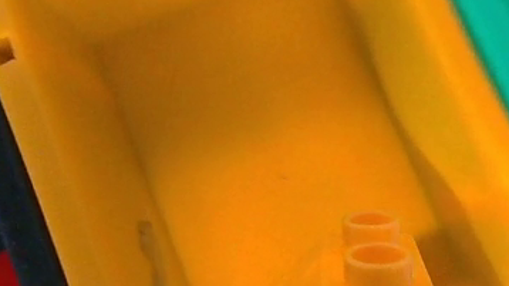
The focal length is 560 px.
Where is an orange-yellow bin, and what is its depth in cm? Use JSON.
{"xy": [233, 61], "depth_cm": 22.2}
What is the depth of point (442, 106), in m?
0.16
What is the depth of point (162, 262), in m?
0.19
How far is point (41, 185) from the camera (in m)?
0.14
